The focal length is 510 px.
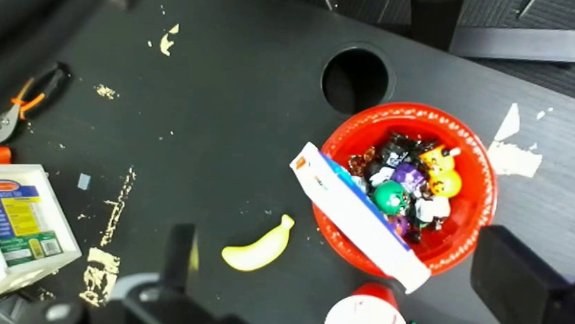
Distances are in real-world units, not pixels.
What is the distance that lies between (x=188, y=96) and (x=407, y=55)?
25.9 cm

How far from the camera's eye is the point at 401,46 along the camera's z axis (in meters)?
0.57

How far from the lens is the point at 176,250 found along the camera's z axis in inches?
5.29

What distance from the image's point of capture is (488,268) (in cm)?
15.5

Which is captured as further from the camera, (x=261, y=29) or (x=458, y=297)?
(x=261, y=29)

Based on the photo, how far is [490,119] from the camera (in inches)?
21.89

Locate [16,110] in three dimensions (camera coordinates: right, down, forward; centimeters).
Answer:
(-37.4, -7.2, 67.8)

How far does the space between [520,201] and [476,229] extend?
0.248 ft

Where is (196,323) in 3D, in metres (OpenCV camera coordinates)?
(-0.018, 0.031, 0.096)

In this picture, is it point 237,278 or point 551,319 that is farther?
point 237,278

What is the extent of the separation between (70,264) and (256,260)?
0.28m

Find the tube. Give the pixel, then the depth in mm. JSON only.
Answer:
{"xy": [359, 216], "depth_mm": 506}

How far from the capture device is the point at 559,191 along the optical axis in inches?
21.39

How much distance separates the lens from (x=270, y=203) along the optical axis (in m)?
0.61

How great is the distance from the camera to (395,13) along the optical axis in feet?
4.37

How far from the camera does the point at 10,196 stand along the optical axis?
608 millimetres

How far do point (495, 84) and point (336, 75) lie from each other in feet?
0.54

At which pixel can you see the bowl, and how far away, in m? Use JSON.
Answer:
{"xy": [466, 213], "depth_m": 0.524}
